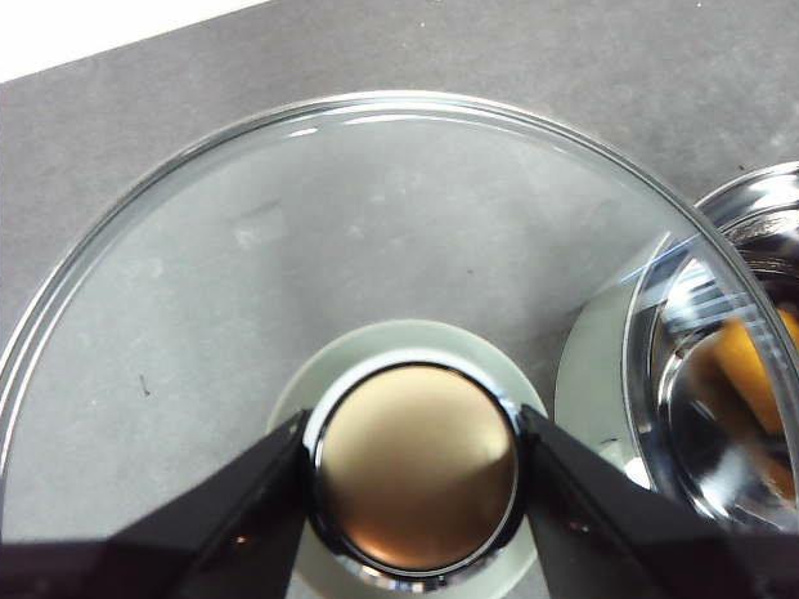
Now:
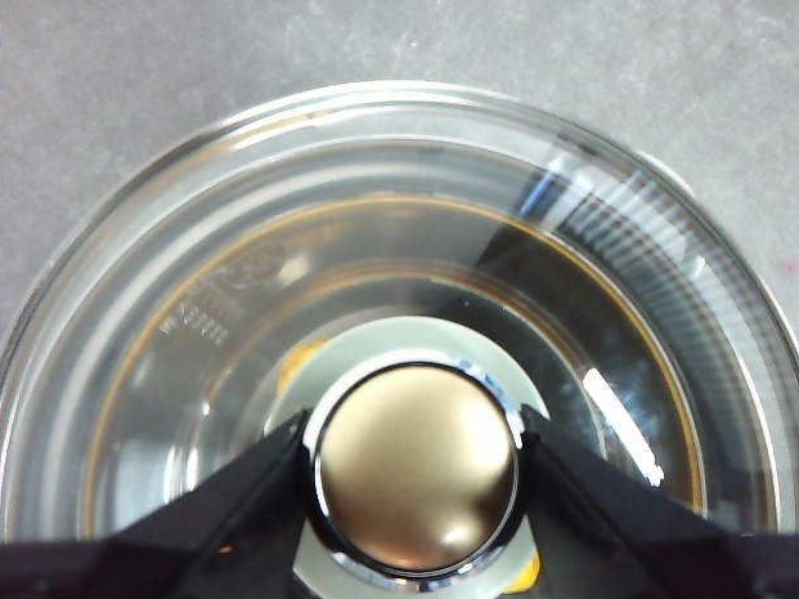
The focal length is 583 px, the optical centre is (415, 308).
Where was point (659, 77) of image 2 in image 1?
out of view
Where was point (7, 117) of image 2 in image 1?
[467, 59]
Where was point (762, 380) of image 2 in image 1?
out of view
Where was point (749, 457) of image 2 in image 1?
out of view
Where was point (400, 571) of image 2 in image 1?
moved
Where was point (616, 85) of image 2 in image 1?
out of view
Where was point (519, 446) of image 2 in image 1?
moved
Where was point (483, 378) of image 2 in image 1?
moved
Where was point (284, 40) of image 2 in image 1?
[699, 71]
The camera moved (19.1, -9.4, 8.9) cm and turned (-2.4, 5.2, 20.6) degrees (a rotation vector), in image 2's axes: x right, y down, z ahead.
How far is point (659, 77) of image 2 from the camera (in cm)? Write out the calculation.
Same point in image 1: out of view, so can't triangulate
Depth ≈ 38.7 cm
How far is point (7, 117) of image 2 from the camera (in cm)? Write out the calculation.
Same point in image 1: (467, 59)
Lens distortion: small
Without the rotation = (467, 59) rotated by (2.4, -5.2, -20.6) degrees = (318, 36)
Parallax in x = 318 - 7 = 311 px
Pixels from centre = 318 - 415 = -97 px
Depth = (focal length × move right - pixels from centre × move ahead) / parallax = (583 × 19.1 - (-97) × 8.9) / 311 = (11135.3 - (-863.3)) / 311 = 11998.6 / 311 = 38.6 cm
